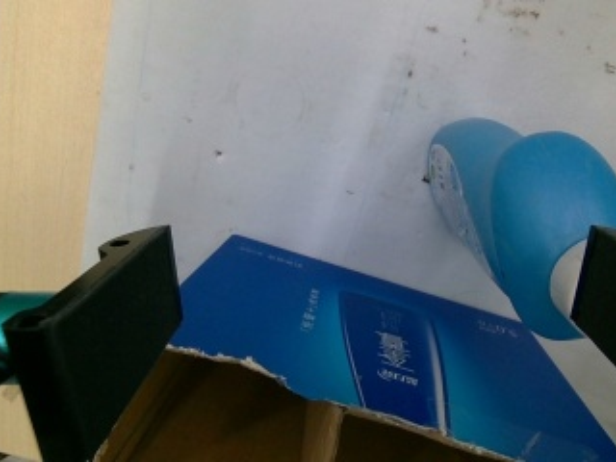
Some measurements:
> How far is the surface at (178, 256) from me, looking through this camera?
Depth: 0.343 meters.
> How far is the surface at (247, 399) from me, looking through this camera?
Depth: 0.302 meters.
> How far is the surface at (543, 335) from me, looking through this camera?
Depth: 0.157 meters.
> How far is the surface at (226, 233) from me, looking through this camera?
Depth: 0.334 meters.
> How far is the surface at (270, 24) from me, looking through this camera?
Depth: 0.289 meters.
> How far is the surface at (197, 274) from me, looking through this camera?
Depth: 0.249 meters.
